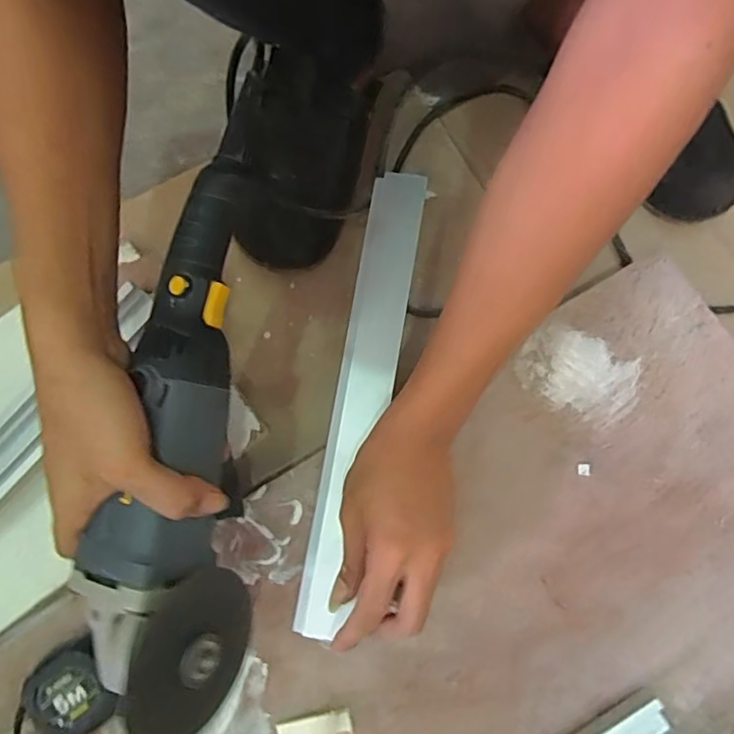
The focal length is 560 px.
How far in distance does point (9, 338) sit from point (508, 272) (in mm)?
457

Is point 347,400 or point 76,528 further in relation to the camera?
point 347,400

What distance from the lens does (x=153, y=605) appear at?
0.316 m

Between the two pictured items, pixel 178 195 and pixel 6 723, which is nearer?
pixel 6 723

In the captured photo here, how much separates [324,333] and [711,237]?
383mm

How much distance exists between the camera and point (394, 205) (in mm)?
474

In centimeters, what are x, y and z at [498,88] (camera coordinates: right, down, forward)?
(13.6, -28.5, 59.4)

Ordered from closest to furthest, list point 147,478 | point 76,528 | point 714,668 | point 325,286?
point 147,478 < point 76,528 < point 714,668 < point 325,286

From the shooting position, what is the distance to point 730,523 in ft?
1.392

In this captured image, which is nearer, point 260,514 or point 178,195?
point 260,514

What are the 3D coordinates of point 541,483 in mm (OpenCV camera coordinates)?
(138, 92, 438)

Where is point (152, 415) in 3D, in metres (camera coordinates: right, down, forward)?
(-0.123, 0.028, 0.327)

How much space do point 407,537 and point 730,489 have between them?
0.884 feet

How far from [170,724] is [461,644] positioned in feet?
0.684

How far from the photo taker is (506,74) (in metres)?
0.591

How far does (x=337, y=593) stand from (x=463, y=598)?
9.7cm

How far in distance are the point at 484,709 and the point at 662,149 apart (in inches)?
15.16

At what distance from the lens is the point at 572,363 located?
18.04 inches

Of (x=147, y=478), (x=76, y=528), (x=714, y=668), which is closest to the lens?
(x=147, y=478)

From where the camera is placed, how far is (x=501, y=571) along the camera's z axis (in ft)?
1.386

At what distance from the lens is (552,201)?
0.310 metres

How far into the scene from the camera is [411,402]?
37.8cm

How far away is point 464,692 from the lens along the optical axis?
40.6 cm
